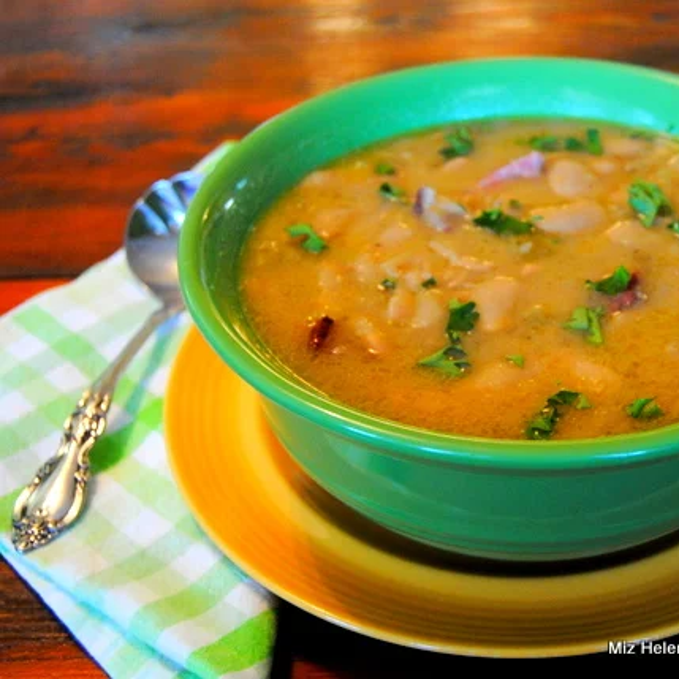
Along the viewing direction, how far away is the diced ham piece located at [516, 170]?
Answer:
17.3 in.
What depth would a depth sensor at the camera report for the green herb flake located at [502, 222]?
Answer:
16.3 in.
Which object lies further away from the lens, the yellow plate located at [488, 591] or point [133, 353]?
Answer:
Point [133, 353].
